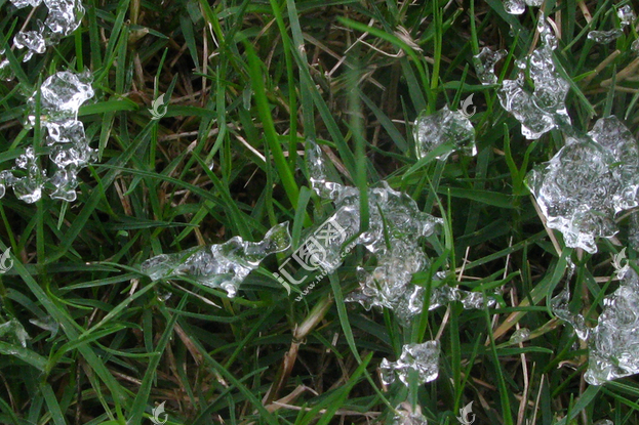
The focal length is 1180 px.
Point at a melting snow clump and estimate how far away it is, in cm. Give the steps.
Location: (590, 183)
Edges: (560, 230), (626, 128)
Apparent size = sqrt((626 - 560)^2 + (230 - 128)^2) = 121 px
Real size: about 3.6 cm
Distance = focal length * real size / apparent size = 1180 * 3.6 / 121 = 35.1 cm
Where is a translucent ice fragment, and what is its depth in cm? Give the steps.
Location: (220, 260)
Edges: (147, 274), (290, 245)
Apparent size = sqrt((290 - 147)^2 + (274 - 245)^2) = 146 px
Real size: about 4.3 cm
Distance = focal length * real size / apparent size = 1180 * 4.3 / 146 = 34.8 cm
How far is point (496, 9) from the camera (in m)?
0.372
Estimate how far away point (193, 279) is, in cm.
34.5
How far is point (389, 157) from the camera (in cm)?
37.0
